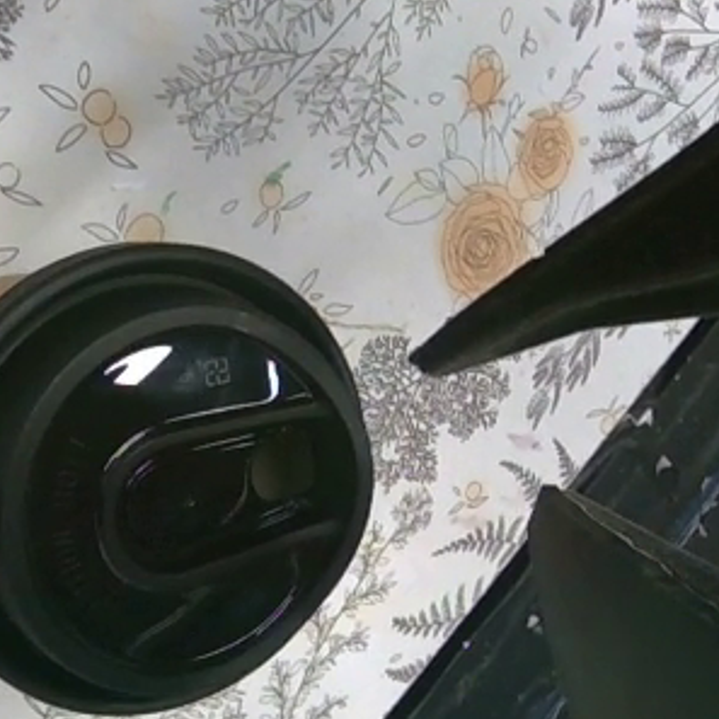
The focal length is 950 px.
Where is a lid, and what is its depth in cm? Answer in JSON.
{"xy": [146, 410], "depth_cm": 15.6}
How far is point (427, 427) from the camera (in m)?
0.34
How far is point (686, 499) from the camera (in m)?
0.42
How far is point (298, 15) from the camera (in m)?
0.28
